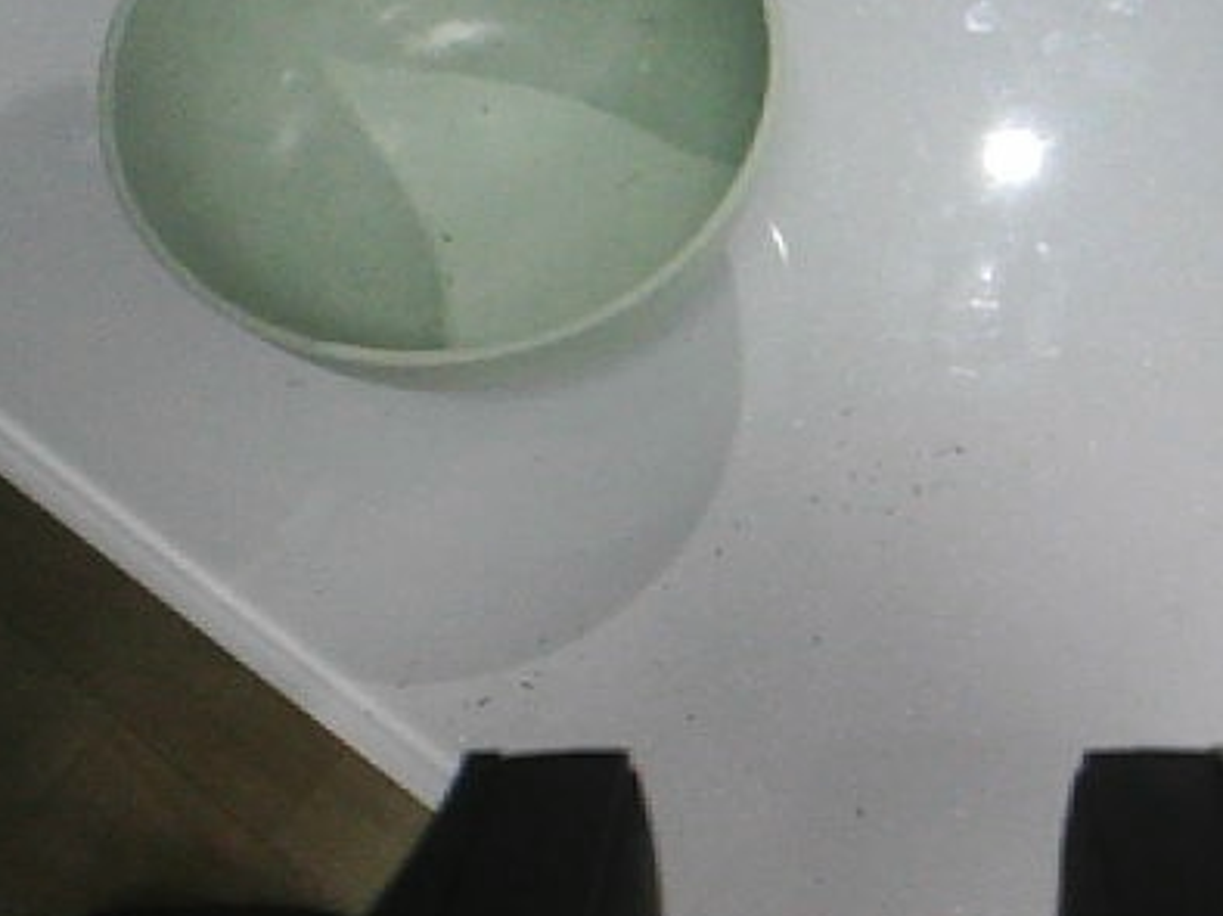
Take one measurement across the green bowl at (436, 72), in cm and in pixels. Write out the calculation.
Actual size ~ 13.0 cm
Opposite edges: (103, 83), (768, 83)
Apparent size = 768 - 103 = 665 px
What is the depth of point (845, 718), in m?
0.319
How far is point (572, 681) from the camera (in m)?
0.321
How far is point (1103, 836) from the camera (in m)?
0.098
